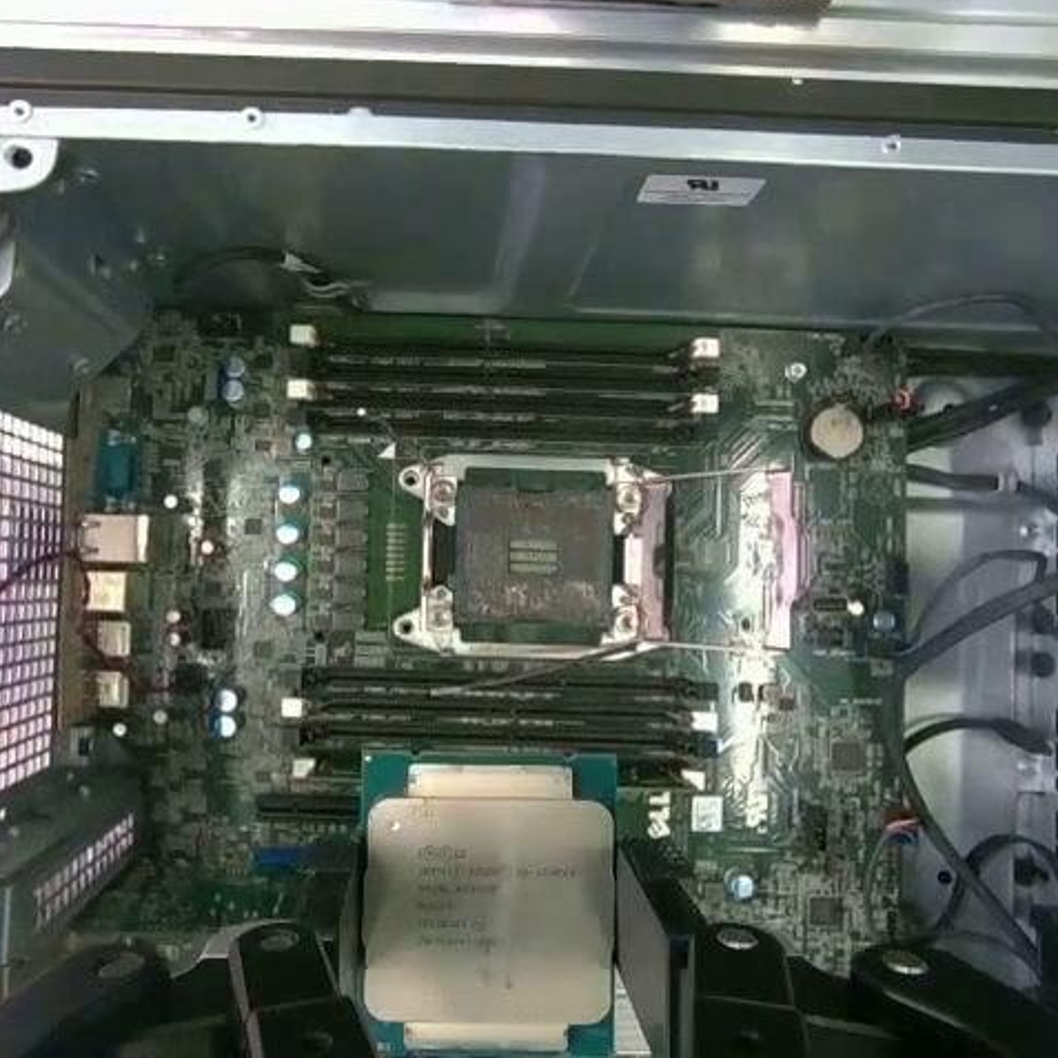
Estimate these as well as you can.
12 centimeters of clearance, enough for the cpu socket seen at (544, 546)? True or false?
True
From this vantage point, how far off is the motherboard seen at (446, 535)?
The camera is 33.1 centimeters from the motherboard seen at (446, 535).
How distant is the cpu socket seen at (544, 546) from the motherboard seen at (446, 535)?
I'd say 3.7 centimeters.
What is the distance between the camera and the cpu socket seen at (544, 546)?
Estimated at 33.1 centimeters.
